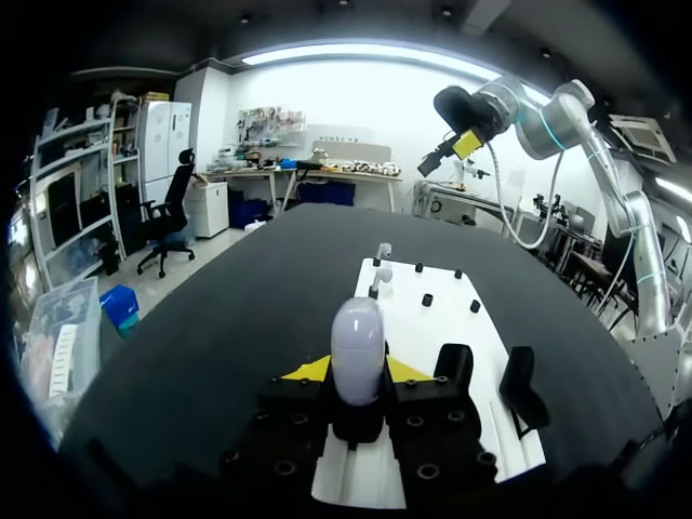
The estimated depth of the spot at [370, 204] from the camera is 2.976 m.
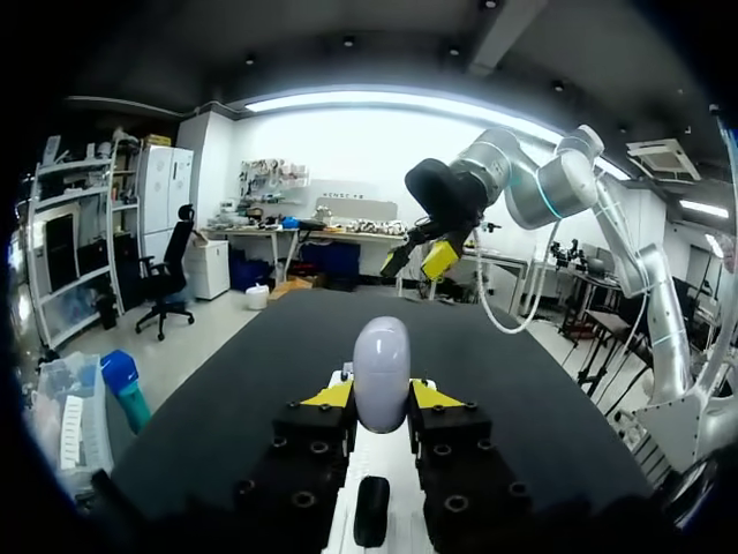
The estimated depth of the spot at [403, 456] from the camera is 0.224 m.
